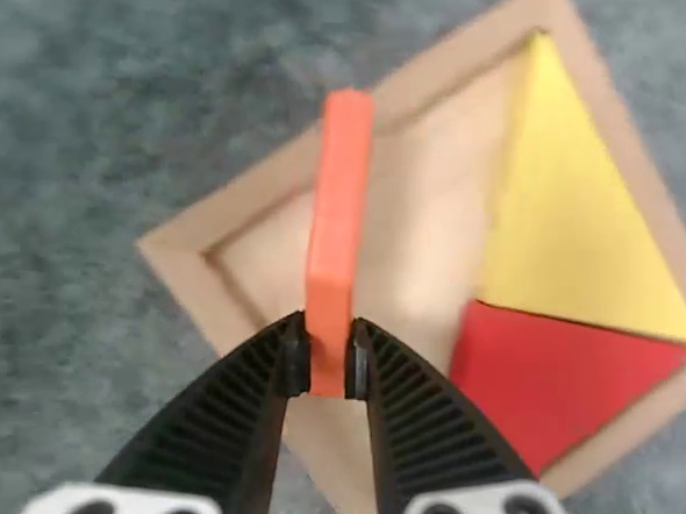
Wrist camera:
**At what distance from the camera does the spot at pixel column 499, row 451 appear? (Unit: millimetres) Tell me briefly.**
Roughly 85 millimetres.

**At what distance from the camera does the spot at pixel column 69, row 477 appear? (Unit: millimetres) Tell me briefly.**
Roughly 134 millimetres.

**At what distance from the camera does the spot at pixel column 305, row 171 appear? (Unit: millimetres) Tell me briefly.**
Roughly 128 millimetres.

